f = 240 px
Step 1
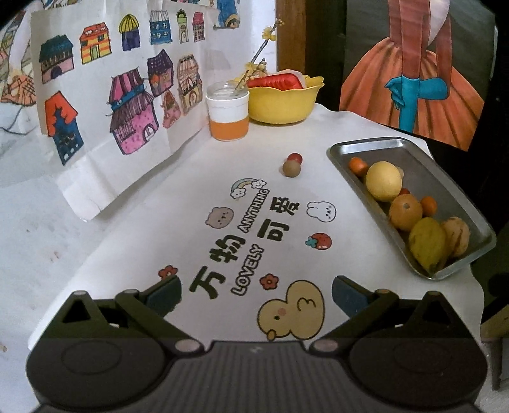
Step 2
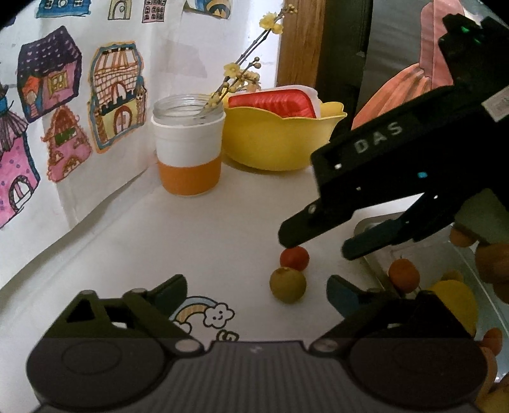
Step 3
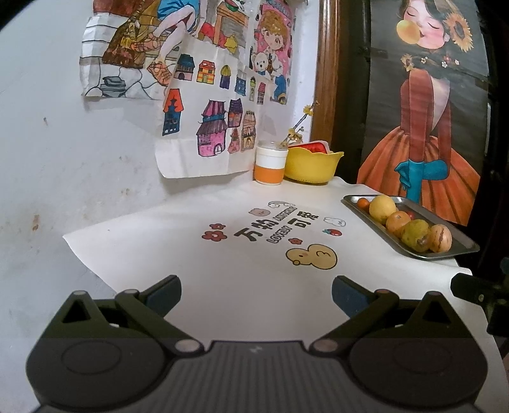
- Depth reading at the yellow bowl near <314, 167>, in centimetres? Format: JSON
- {"value_cm": 60.7}
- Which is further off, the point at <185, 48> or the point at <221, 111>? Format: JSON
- {"value": "point at <221, 111>"}
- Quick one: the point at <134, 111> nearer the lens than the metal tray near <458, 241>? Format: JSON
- {"value": true}
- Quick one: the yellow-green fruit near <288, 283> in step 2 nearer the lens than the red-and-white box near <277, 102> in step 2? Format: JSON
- {"value": true}
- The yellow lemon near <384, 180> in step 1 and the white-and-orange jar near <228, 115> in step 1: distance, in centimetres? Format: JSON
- {"value_cm": 29.0}
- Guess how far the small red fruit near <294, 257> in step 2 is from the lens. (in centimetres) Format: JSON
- {"value_cm": 18.7}
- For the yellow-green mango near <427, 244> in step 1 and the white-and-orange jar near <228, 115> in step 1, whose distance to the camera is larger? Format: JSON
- {"value": "white-and-orange jar"}
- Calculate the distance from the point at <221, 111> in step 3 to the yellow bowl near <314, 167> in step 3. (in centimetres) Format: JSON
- {"value_cm": 29.8}
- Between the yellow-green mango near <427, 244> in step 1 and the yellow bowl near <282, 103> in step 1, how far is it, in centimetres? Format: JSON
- {"value_cm": 36.8}
